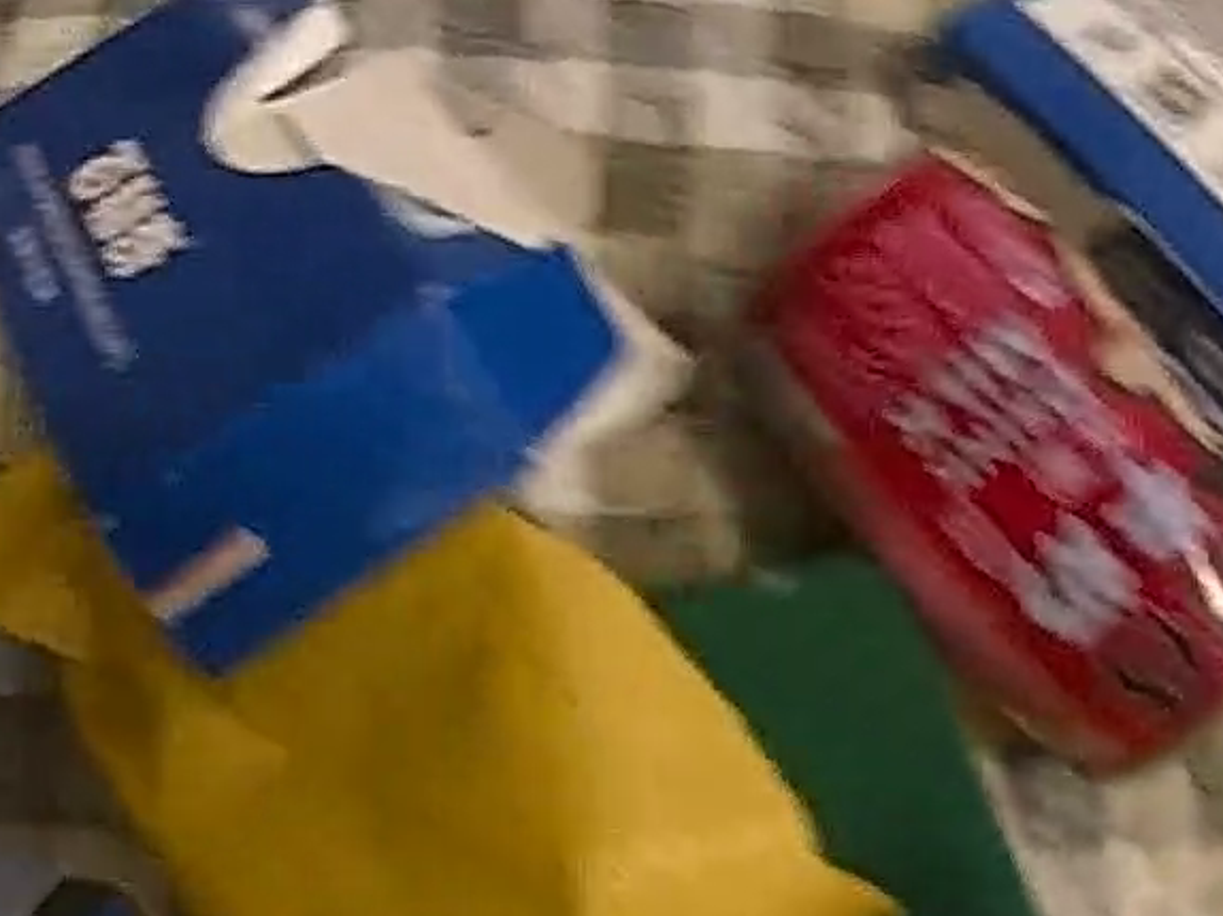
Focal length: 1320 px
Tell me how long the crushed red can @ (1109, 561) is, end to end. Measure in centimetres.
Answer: 8cm
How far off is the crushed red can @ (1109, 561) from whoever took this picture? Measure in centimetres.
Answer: 16cm
